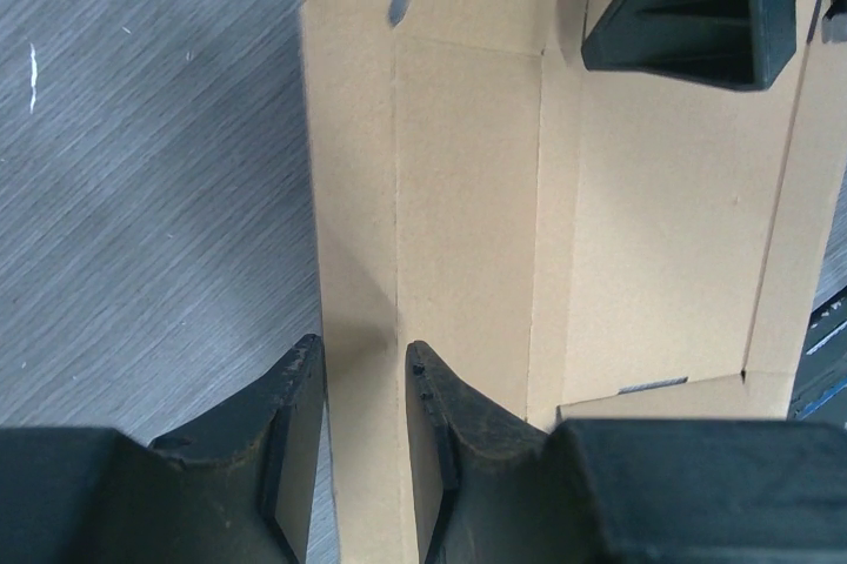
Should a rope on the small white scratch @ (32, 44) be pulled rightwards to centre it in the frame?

yes

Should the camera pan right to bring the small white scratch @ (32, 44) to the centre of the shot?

no

